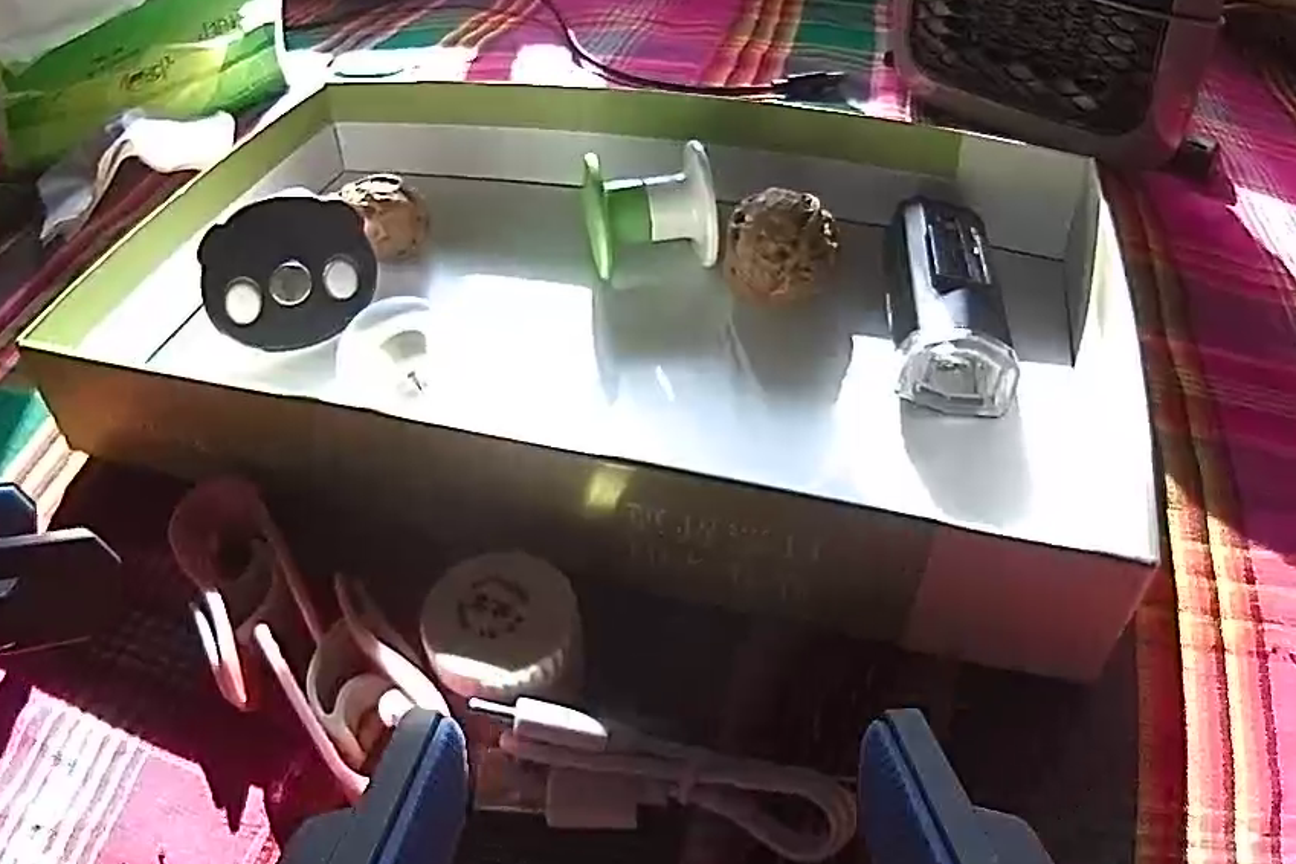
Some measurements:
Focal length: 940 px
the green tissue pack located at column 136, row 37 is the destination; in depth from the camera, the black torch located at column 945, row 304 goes farther
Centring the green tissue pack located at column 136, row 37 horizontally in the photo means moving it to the right.
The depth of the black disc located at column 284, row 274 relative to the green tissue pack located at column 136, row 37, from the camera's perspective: closer.
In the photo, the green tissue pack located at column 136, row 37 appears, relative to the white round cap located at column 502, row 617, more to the left.
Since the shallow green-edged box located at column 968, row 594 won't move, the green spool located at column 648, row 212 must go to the right in the image to meet it.
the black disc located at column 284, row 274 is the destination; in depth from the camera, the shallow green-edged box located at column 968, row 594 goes farther
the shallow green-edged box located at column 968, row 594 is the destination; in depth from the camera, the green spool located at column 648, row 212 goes closer
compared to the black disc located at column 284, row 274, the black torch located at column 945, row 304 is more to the right in this shot.
